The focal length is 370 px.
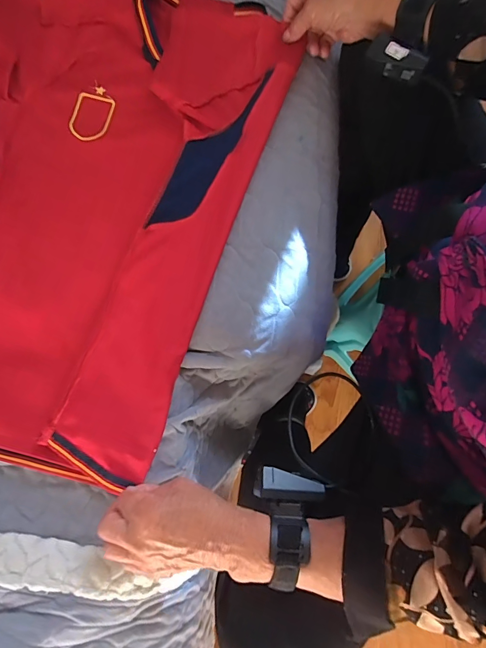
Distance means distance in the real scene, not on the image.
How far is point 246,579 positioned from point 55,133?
1.823 ft

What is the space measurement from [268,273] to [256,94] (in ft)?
0.818

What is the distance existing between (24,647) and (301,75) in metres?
0.729

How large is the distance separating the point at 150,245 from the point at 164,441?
0.781 feet

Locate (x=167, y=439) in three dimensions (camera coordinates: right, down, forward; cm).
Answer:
(-9.0, 13.4, 45.3)

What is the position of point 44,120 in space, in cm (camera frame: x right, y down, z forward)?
(-26.3, -27.4, 47.4)

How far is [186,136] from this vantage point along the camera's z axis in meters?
0.458

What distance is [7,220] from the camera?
446mm

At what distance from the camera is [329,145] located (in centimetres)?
49.4

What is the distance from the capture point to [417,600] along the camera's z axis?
1.031ft

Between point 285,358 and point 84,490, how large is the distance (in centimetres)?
27.7

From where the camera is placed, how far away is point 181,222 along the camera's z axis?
17.64 inches

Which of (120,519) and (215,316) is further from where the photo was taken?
(215,316)

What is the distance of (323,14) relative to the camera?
1.382 feet

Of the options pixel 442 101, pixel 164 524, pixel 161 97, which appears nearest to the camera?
pixel 164 524

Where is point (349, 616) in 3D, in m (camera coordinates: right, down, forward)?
(0.092, 0.248, 0.331)

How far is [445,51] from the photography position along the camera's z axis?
1.190 feet

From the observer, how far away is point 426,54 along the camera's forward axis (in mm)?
372

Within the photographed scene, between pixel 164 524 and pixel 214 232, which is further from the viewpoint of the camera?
pixel 214 232

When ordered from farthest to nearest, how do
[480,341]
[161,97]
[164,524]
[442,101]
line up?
[161,97] > [442,101] > [164,524] > [480,341]

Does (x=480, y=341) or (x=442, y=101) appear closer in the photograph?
(x=480, y=341)

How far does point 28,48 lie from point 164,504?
0.612m

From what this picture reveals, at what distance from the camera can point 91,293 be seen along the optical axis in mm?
450
